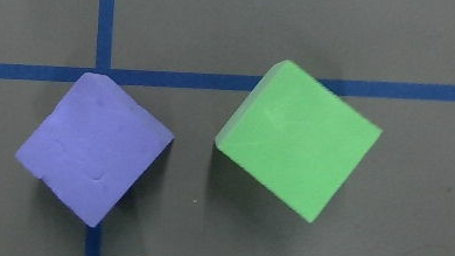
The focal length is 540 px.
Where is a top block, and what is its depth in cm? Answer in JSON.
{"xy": [95, 145], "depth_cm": 28.8}
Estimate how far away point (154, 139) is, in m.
0.285
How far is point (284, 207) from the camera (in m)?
0.334
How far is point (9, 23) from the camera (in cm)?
35.8
